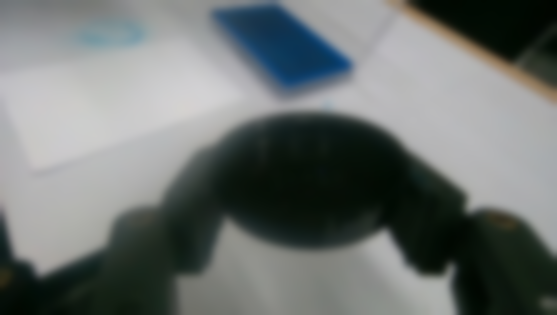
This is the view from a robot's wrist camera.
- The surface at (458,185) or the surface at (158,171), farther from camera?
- the surface at (458,185)
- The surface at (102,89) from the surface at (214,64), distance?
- 9.4 centimeters
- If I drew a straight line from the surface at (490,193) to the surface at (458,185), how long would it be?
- 2.6 centimeters
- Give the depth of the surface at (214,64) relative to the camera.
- 25.9 centimeters
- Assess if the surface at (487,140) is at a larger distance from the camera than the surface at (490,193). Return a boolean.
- true
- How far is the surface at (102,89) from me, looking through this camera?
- 21.4 centimeters
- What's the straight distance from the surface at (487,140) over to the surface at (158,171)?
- 28.4 centimeters
